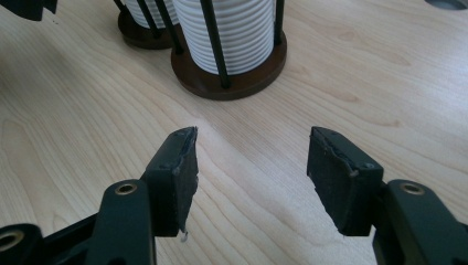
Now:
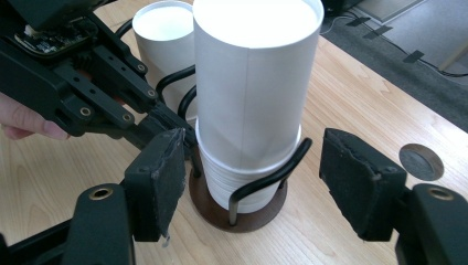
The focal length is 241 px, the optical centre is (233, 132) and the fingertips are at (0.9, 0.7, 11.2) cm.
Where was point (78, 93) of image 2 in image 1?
out of view
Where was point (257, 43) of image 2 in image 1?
out of view
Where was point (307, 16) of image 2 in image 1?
out of view
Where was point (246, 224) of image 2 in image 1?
[243, 88]
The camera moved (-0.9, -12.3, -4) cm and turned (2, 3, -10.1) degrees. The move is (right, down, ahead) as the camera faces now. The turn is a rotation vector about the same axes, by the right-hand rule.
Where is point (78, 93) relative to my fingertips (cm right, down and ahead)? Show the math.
Same point in image 1: out of view, so can't triangulate
Estimated depth ≈ 13.4 cm
Right of the camera = (x − centre x) × depth / focal length = (78 − 233) × 13.4 / 241 = -8.6 cm
Down from the camera = (y − centre y) × depth / focal length = (93 − 132) × 13.4 / 241 = -2.2 cm
From the fingertips = (right, down, depth) − fingertips = (-8.6, -2.2, 13.4) − (0.9, 0.7, 11.2) = (-9.5, -2.9, 2.2) cm
If I closed now, would that point be between the fingertips? no
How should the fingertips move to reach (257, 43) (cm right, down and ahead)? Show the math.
Same point in image 1: out of view, so can't triangulate
Estimated depth ≈ 9.6 cm
Right of the camera = (x − centre x) × depth / focal length = (257 − 233) × 9.6 / 241 = 1.0 cm
Down from the camera = (y − centre y) × depth / focal length = (43 − 132) × 9.6 / 241 = -3.5 cm
From the fingertips = (right, down, depth) − fingertips = (1.0, -3.5, 9.6) − (0.9, 0.7, 11.2) = (0.1, -4.2, -1.6) cm
If I closed now, would that point be between the fingertips? no
